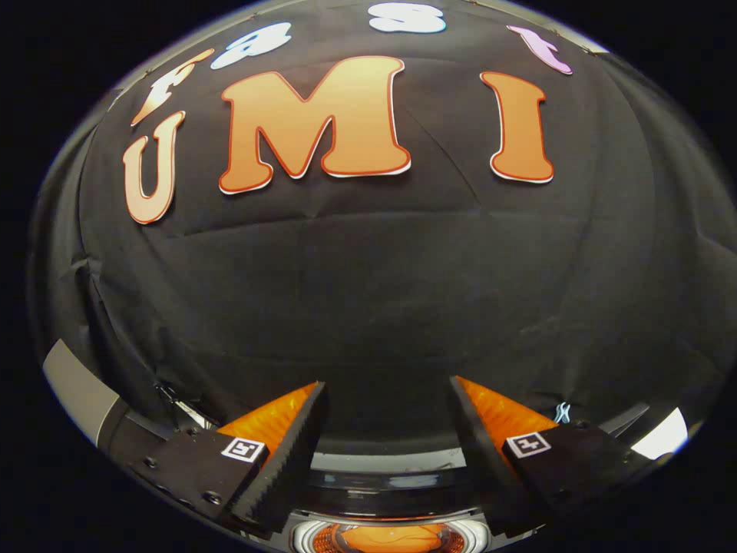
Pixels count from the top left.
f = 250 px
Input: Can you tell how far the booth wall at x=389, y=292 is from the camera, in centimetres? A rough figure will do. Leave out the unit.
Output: 50
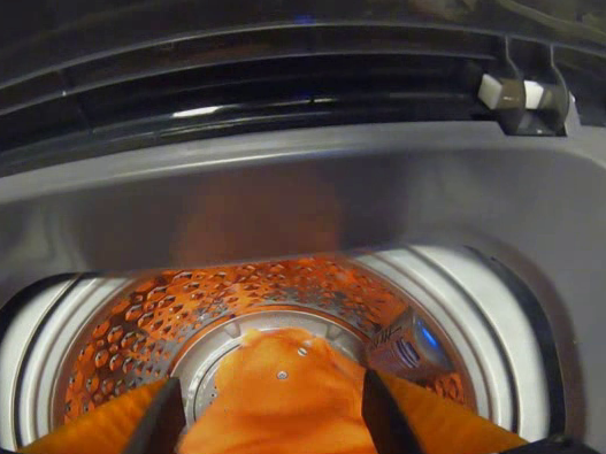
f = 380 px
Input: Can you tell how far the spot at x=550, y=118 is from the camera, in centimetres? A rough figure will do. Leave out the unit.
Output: 11
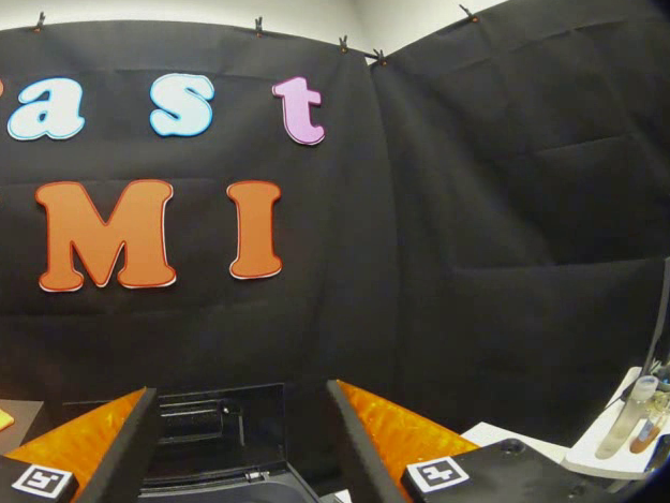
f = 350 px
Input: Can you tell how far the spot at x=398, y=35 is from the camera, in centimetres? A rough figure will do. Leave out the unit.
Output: 143
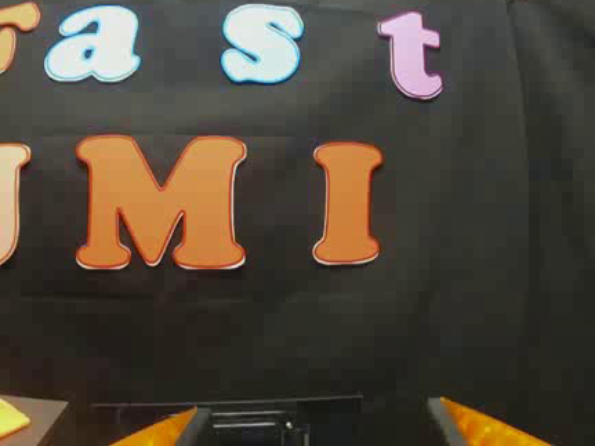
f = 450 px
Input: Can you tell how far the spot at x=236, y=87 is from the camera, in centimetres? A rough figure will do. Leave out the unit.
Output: 104
